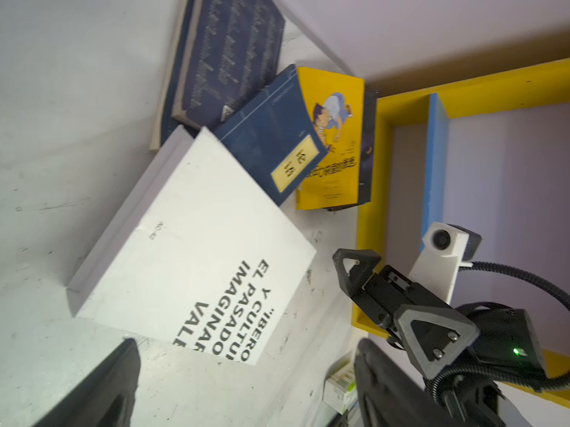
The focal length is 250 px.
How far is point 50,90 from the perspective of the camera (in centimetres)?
16.3

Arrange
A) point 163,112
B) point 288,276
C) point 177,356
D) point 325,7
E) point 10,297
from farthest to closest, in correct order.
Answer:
point 325,7 → point 288,276 → point 177,356 → point 163,112 → point 10,297

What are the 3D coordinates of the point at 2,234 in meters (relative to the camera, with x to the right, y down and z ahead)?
(-0.190, 0.013, 0.148)

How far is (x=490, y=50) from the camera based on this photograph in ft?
1.79

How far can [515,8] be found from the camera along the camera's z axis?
1.435 feet

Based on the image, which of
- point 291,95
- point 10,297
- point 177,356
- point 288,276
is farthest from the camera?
point 291,95

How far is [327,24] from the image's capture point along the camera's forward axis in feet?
1.51

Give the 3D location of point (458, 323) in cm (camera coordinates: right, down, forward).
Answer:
(15.9, 9.6, 26.6)

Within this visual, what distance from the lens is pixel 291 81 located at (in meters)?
0.34

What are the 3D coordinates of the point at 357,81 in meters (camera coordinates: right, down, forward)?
(0.123, -0.218, 0.468)

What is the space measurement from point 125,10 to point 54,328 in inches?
9.85

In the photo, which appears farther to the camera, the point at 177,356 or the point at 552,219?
the point at 552,219

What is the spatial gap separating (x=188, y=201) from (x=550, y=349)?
32.30 inches

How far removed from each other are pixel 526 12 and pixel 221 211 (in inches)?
22.07

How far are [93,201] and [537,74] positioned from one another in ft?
2.25

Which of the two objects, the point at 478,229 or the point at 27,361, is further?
the point at 478,229

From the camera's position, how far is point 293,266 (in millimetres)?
321

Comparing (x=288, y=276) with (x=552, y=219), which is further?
(x=552, y=219)

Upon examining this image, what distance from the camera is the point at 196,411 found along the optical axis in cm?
29.1

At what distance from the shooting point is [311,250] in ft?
1.11

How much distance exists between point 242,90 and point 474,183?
0.66 meters

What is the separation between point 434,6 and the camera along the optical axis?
0.43 m

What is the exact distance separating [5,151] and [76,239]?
2.84 inches
